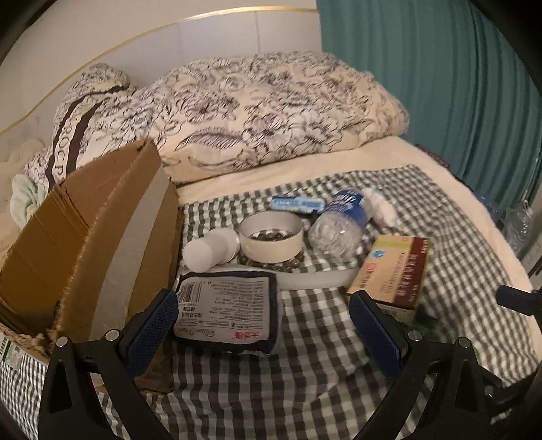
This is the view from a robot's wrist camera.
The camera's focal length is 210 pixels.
Question: Is it the dark packet at pixel (225, 313) or the cardboard box at pixel (87, 243) that's closer to the camera? Reply in plain English.
Answer: Of the dark packet at pixel (225, 313) and the cardboard box at pixel (87, 243), the shallower in depth is the cardboard box.

Question: Please tell me the depth of the point at (314, 233) as seen from the camera. Round it. Reply in plain English.
Answer: The camera depth at the point at (314, 233) is 25 cm.

Question: distance camera the point at (339, 70)
Round it. Reply in plain English.
Answer: Seen from the camera, the point at (339, 70) lies at a depth of 46 cm.

Question: which is deeper the point at (247, 150) or the point at (295, 254)
Reply in plain English.
Answer: Of the point at (247, 150) and the point at (295, 254), the one sitting further away is the point at (247, 150).

Question: Is the gap between the camera and the point at (407, 249) smaller than 10 cm? (Y/N)
Answer: N

Question: Who is nearer to the camera, the point at (342, 78) or the point at (436, 186)? Reply in plain English.
Answer: Between the point at (342, 78) and the point at (436, 186), the lens is nearest to the point at (436, 186).

